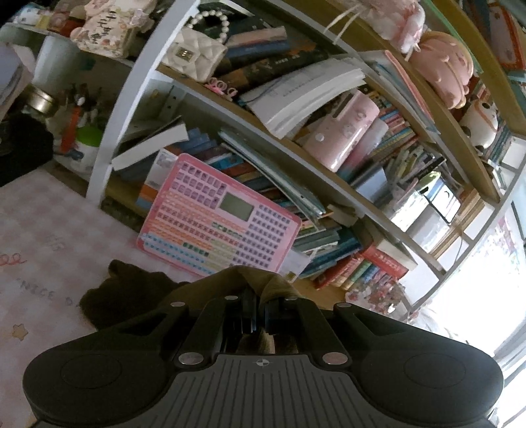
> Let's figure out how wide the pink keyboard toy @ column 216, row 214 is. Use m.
0.212
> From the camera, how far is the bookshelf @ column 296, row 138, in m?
0.458
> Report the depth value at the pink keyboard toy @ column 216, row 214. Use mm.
497
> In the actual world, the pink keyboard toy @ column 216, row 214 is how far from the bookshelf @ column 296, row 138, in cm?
22.1
